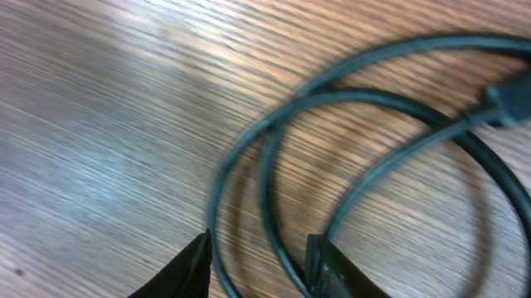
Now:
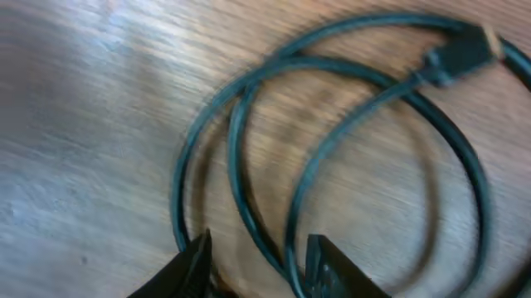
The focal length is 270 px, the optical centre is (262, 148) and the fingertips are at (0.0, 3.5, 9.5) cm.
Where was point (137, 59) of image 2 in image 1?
[192, 83]
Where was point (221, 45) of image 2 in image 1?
[275, 70]
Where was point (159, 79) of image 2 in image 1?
[213, 104]
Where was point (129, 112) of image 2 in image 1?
[183, 135]
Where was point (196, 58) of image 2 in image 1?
[249, 84]
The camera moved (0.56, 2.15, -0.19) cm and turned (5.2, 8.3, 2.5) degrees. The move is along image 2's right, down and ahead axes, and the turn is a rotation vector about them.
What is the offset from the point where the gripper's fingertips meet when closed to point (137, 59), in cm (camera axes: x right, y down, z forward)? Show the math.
In image 1: (192, 83)
Lens distortion: small
Without the rotation = (192, 83) rotated by (-5.2, -8.3, -2.5) degrees = (148, 110)
Parallax in y = 110 − 59 = 51 px
Pixels from centre = 110 − 148 = -38 px
Depth = (focal length × move down − pixels from centre × move ahead) ÷ parallax = (270 × 2.15 − (-38) × (-0.19)) ÷ 51 = (580.5 − 7.22) ÷ 51 = 573.28 ÷ 51 = 11.2 cm
Right of the camera = (x − centre x) × depth ÷ focal length = (137 − 262) × 11.2 ÷ 270 = -5.2 cm
Down from the camera = (y − centre y) × depth ÷ focal length = (59 − 148) × 11.2 ÷ 270 = -3.7 cm
From the fingertips = (right, down, depth) − fingertips = (-5.2, -3.7, 11.2) − (0.0, 3.5, 9.5) = (-5.2, -7.2, 1.7) cm
Between the fingers? no
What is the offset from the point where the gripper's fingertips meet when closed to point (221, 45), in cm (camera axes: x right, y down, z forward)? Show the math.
In image 1: (275, 70)
Lens distortion: small
Without the rotation = (275, 70) rotated by (-5.2, -8.3, -2.5) degrees = (233, 96)
Parallax in y = 96 − 45 = 51 px
Pixels from centre = 96 − 148 = -52 px
Depth = (focal length × move down − pixels from centre × move ahead) ÷ parallax = (270 × 2.15 − (-52) × (-0.19)) ÷ 51 = (580.5 − 9.88) ÷ 51 = 570.62 ÷ 51 = 11.2 cm
Right of the camera = (x − centre x) × depth ÷ focal length = (221 − 262) × 11.2 ÷ 270 = -1.7 cm
Down from the camera = (y − centre y) × depth ÷ focal length = (45 − 148) × 11.2 ÷ 270 = -4.3 cm
From the fingertips = (right, down, depth) − fingertips = (-1.7, -4.3, 11.2) − (0.0, 3.5, 9.5) = (-1.7, -7.8, 1.7) cm
Between the fingers? no
